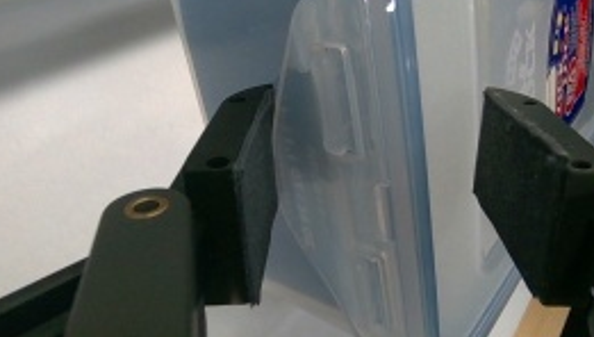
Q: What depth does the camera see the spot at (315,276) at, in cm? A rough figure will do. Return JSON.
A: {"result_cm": 15}
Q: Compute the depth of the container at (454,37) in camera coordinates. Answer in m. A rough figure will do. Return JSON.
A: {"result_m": 0.12}
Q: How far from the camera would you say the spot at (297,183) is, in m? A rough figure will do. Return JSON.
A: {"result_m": 0.13}
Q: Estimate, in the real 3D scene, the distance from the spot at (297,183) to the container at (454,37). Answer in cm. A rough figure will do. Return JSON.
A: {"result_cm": 6}
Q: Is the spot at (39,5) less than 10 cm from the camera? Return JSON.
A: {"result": false}
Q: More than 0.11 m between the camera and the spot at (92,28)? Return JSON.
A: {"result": true}
